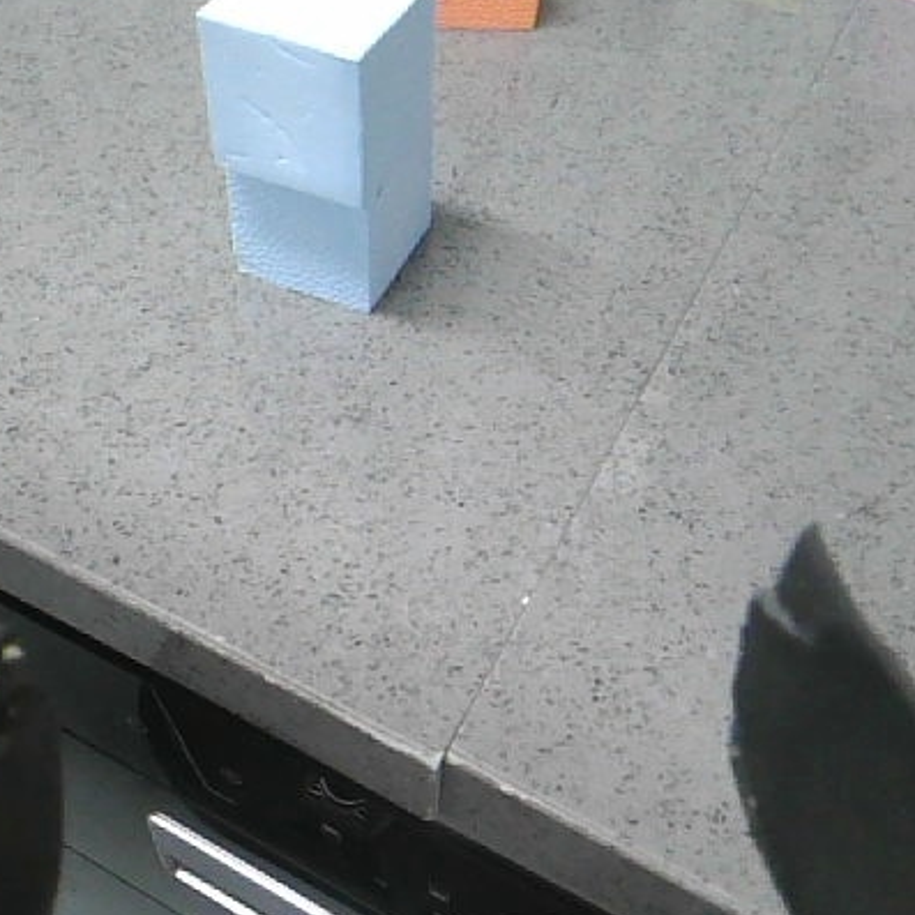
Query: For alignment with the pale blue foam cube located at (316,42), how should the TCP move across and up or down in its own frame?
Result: Shift 20 millimetres left and 46 millimetres up.
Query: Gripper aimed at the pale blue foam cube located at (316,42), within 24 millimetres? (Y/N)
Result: N
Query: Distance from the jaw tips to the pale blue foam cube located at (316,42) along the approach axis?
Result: It's 274 millimetres.
